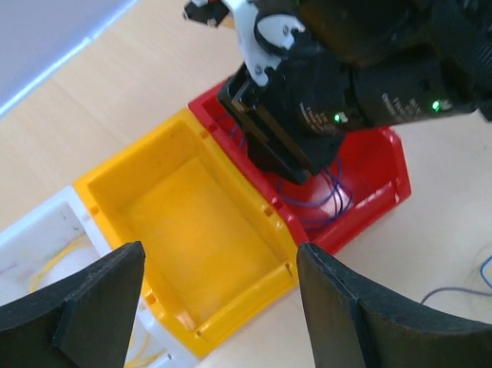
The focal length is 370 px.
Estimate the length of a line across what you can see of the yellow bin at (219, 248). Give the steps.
Physical span ≈ 18.0 cm
Opposite edges: (134, 144), (252, 317)
Span in the image = √((252 − 134)² + (317 − 144)²) = 209 px
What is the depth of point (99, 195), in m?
0.334
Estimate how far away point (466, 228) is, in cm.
35.7
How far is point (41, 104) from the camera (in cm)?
43.6
